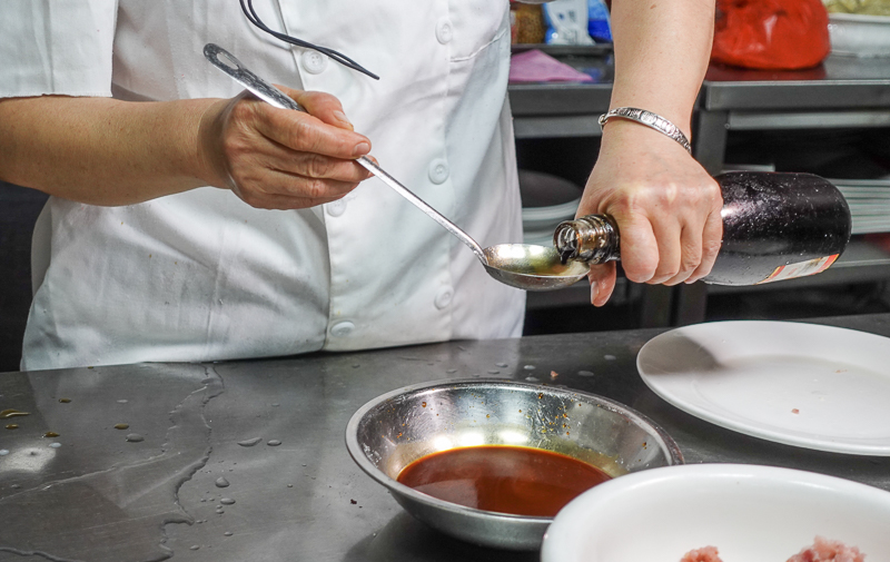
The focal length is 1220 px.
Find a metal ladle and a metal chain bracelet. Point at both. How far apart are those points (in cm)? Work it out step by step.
Metal ladle: pixel (491, 257), depth ≈ 83.3 cm
Metal chain bracelet: pixel (649, 122), depth ≈ 84.4 cm
Gap across the image ≈ 14.4 cm
Depth gap = 84.4 - 83.3 = 1.1 cm
Total distance = sqrt(gap across the image^2 + depth gap^2) = sqrt(14.4^2 + 1.1^2) = 14.4 cm
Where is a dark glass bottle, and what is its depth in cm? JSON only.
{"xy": [751, 229], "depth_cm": 82.2}
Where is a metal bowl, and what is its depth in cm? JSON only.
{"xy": [496, 425], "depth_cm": 74.8}
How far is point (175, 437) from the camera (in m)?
0.782
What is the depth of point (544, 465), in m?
0.703
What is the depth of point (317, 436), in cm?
78.9
